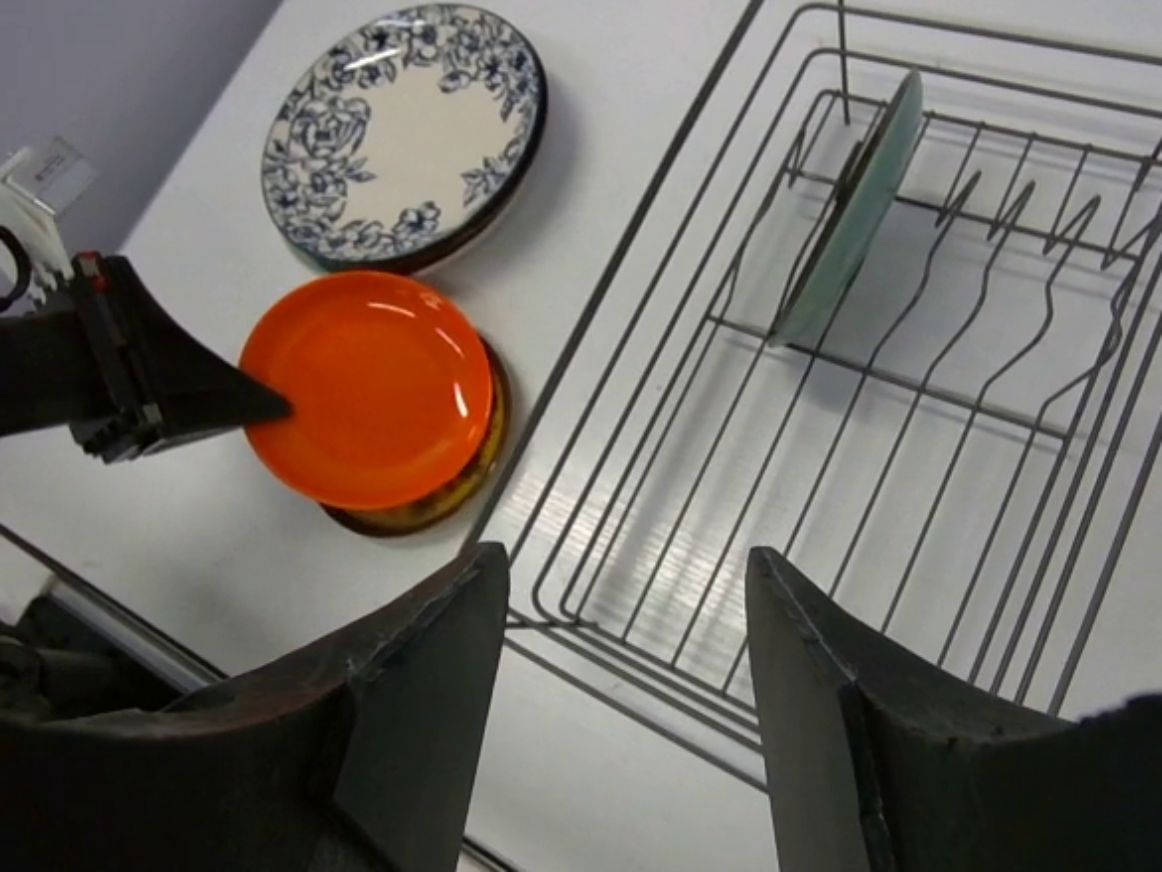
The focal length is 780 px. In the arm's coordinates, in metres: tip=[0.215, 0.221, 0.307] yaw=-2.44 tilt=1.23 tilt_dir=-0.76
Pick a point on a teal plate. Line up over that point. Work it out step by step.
Teal plate: at (871, 177)
Going straight down, the gripper lands at: (800, 681)
Gap right in the picture ≈ 0.057 m
Gap up in the picture ≈ 0.206 m
Picture right, in the arm's axes = (cos(yaw), sin(yaw)) = (cos(-2.44), sin(-2.44)) = (-0.764, -0.645)
Picture up, in the arm's axes = (-sin(yaw), cos(yaw)) = (0.645, -0.764)
Move = gap right · picture right + gap up · picture up = 0.057 · (-0.764, -0.645) + 0.206 · (0.645, -0.764) = (0.089, -0.194) m
New position = tip + move = (0.215, 0.221) + (0.089, -0.194) = (0.304, 0.027) m
Distance to move = √(0.089² + (-0.194)²) = 0.213 m
Lined up before the move (within 0.02 m)? 0.213 ≥ 0.02, so no
